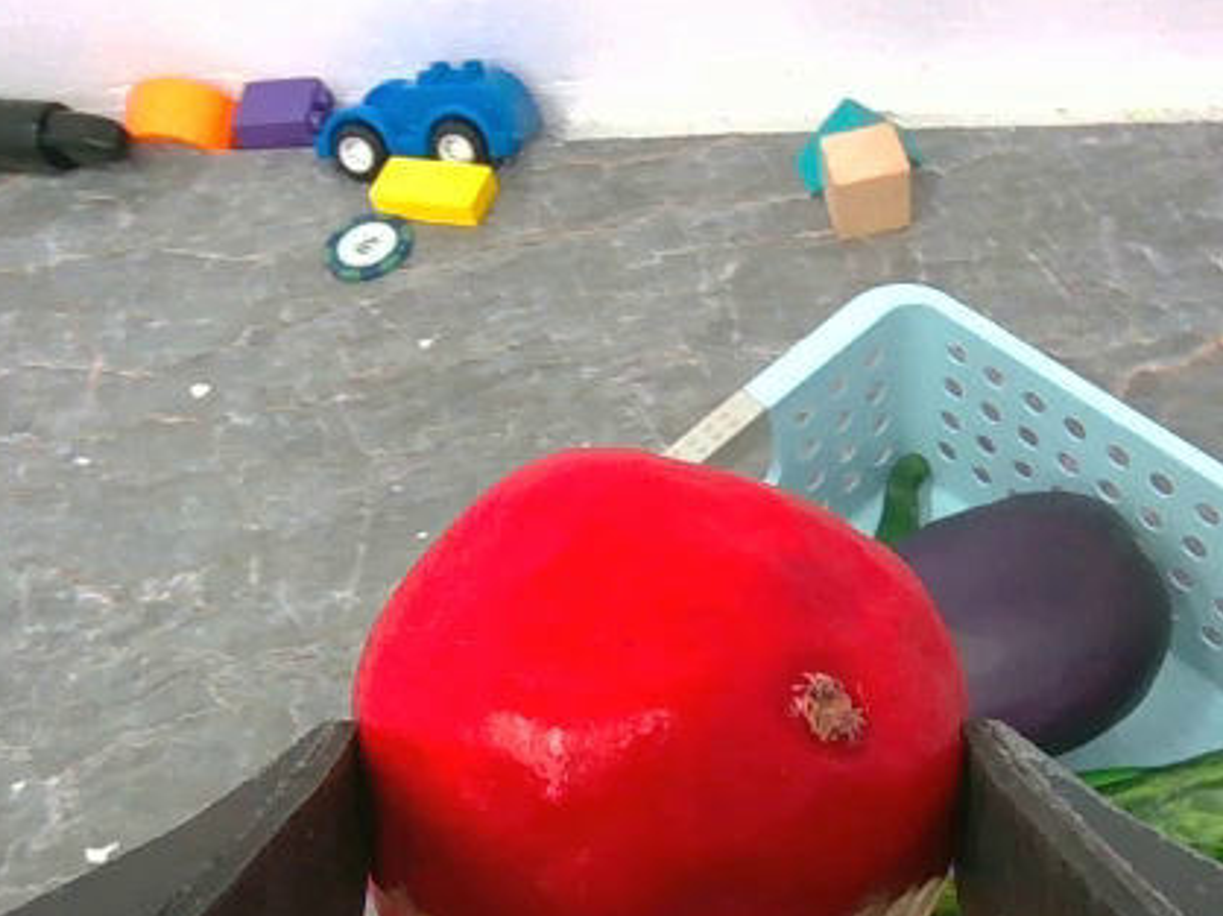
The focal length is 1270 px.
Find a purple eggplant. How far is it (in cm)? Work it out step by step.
Position in the image: (1045, 616)
Edges: (1000, 501), (1106, 730)
Size in the image = sqrt((1106 - 1000)^2 + (730 - 501)^2) = 252 px
True size ≈ 6.9 cm
Distance from the camera = focal length * true size / size in the image = 1270 * 6.9 / 252 = 34.8 cm
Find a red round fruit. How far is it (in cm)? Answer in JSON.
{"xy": [648, 645], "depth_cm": 12.1}
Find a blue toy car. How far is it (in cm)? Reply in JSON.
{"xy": [431, 109], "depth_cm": 55.9}
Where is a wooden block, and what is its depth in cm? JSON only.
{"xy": [867, 179], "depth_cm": 49.3}
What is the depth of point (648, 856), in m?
0.12
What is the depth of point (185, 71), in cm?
62.1
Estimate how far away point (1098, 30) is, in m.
0.53
